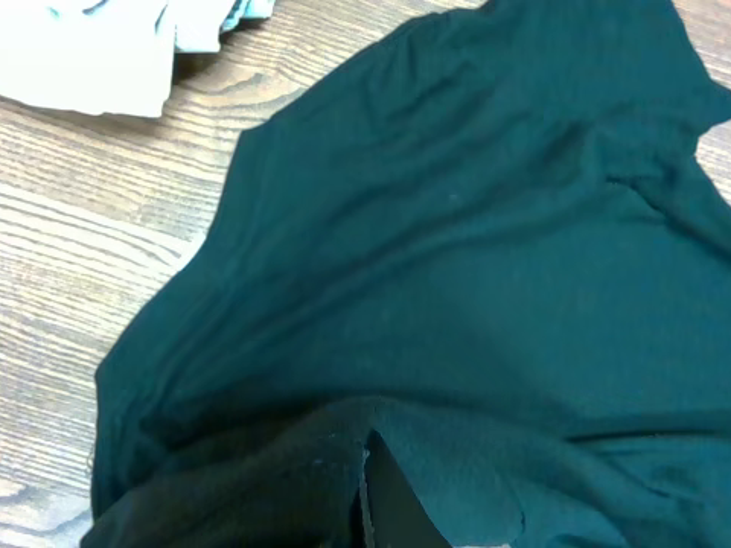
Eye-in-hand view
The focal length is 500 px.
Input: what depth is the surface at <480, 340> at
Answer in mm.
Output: roughly 313 mm
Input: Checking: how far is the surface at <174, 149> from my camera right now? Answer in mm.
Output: roughly 310 mm
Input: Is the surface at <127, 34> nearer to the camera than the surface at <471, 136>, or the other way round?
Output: the surface at <127, 34>
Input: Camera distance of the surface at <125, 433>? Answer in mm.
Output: roughly 264 mm
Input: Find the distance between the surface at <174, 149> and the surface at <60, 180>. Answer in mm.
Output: roughly 71 mm
